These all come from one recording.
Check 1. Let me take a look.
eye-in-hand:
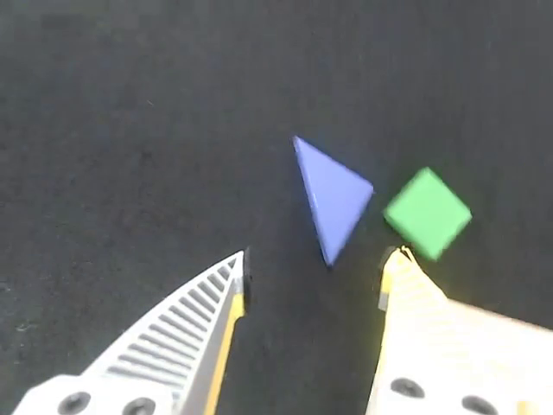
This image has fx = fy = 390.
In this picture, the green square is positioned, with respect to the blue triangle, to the right.
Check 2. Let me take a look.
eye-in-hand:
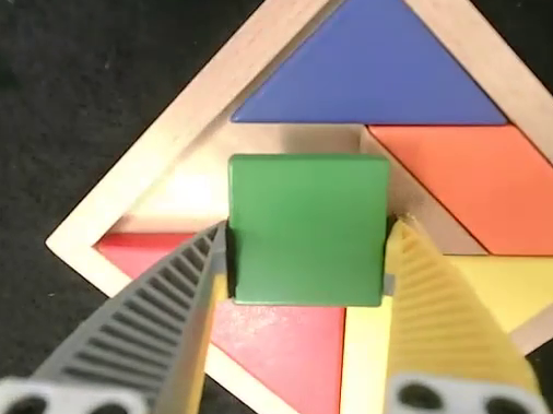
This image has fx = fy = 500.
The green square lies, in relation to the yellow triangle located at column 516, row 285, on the left side of it in the image.
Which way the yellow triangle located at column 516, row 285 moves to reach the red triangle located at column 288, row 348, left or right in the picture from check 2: left.
